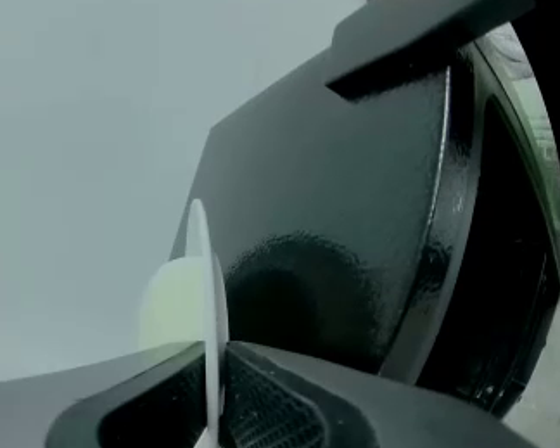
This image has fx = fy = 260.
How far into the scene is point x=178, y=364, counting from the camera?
Seen from the camera, point x=178, y=364 lies at a depth of 8.3 centimetres.
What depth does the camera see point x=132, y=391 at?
Looking through the camera, point x=132, y=391 is about 5.8 centimetres away.
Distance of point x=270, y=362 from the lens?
Relative to the camera, point x=270, y=362 sits at a depth of 8.8 centimetres.
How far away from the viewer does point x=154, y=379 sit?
Measured from the camera, point x=154, y=379 is 6.7 centimetres away.
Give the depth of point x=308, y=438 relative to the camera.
From the viewpoint of this photo, point x=308, y=438 is 6.5 centimetres away.
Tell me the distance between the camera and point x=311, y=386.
The photo places point x=311, y=386 at a depth of 7.3 centimetres.
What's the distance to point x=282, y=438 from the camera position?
Looking through the camera, point x=282, y=438 is about 7.2 centimetres away.
